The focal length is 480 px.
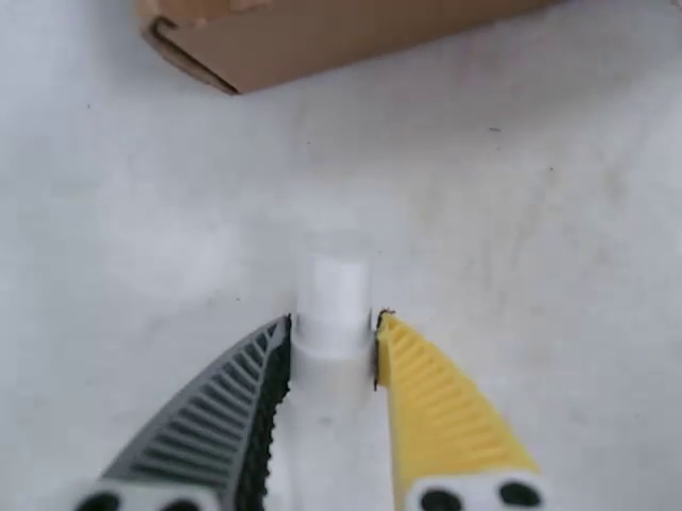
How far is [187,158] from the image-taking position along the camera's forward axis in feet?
0.589

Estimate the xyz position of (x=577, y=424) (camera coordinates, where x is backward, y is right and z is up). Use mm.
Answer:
(-159, 77, -55)

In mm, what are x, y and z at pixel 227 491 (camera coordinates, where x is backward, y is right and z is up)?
(-77, -19, -38)

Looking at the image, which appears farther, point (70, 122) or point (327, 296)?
point (70, 122)

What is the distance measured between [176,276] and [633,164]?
0.543 feet

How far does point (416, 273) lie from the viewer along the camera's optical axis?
0.167 metres

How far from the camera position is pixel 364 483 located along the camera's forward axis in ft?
0.542

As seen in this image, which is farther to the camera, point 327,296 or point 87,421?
point 87,421

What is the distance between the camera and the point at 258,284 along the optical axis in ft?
0.568

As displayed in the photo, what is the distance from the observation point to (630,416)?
15.6 centimetres

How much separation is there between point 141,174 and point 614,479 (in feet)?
0.646

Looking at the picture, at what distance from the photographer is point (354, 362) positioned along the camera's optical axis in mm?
123

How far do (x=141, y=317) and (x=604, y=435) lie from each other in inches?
6.50

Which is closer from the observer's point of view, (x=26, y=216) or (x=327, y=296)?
(x=327, y=296)

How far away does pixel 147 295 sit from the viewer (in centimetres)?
17.8

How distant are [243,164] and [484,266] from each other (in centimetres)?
9.3

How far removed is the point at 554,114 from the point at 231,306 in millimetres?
133

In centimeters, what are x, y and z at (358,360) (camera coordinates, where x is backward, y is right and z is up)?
(-12.4, 0.4, -2.7)

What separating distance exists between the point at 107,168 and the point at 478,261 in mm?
143

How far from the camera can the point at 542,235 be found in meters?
0.163

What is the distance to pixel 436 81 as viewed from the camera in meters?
0.173
